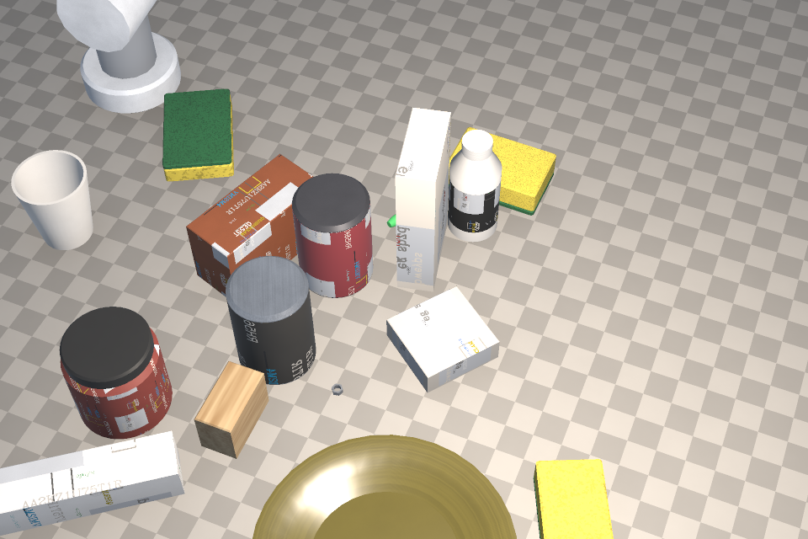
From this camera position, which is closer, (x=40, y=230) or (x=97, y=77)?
(x=40, y=230)

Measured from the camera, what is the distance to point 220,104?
131.7cm

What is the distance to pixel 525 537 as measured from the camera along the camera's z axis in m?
1.03

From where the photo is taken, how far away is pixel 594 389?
3.666 feet

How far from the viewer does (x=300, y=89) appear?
1368 mm

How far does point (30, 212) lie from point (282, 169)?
251mm

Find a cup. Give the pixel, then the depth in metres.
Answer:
[54,184], 1.223 metres

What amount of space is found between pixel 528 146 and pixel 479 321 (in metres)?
0.23

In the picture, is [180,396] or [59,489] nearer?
[59,489]

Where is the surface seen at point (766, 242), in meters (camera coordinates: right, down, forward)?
(0.373, -0.027, 1.225)

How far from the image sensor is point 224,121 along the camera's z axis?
1300 mm

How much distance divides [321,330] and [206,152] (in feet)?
0.82

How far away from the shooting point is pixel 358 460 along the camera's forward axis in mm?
1056

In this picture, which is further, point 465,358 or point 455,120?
point 455,120

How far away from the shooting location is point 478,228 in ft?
3.98

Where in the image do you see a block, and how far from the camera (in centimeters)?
[231,409], 104.9 centimeters

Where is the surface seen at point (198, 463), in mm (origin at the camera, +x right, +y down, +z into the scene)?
(-185, 175, 1072)

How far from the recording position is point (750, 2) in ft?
4.78

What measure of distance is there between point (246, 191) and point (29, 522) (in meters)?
0.37
